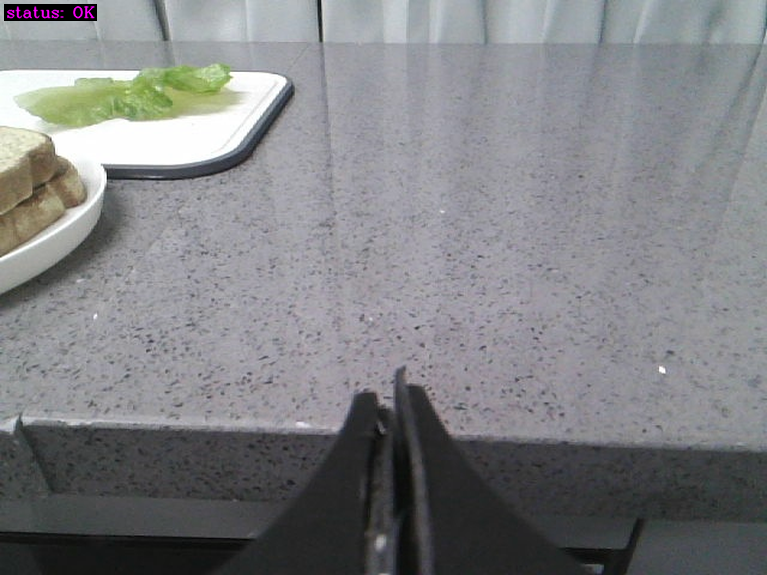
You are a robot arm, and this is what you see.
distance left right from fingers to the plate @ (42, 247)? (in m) 0.151 m to the left, more or less.
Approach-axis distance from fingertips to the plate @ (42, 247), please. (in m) Still 0.149 m.
